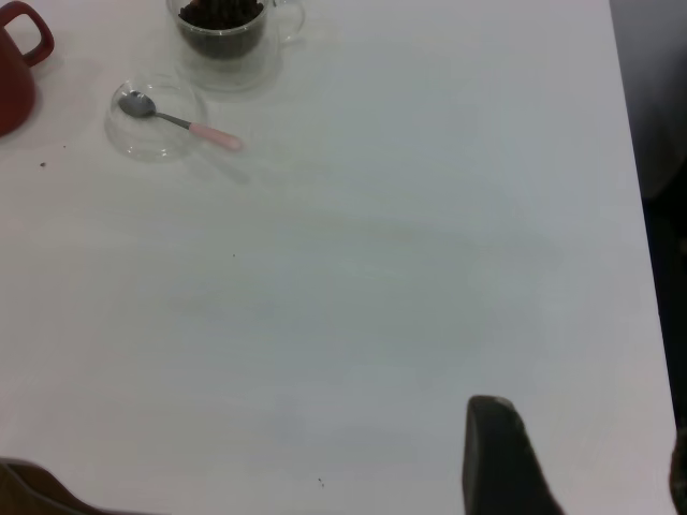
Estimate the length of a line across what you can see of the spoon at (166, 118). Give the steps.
Real size ≈ 11.0 cm
Edge pixels: (121, 97), (233, 149)
Size in the image = √((233 − 121)² + (149 − 97)²) = 123 px
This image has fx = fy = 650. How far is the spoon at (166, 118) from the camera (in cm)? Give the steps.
Distance = focal length × real size ÷ size in the image = 650 × 11.0 ÷ 123 = 58.1 cm
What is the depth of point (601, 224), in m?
0.553
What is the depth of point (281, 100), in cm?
59.7
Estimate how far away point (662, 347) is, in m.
0.502
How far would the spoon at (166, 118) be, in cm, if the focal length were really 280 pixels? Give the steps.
Distance = focal length × real size ÷ size in the image = 280 × 11.0 ÷ 123 = 25.0 cm
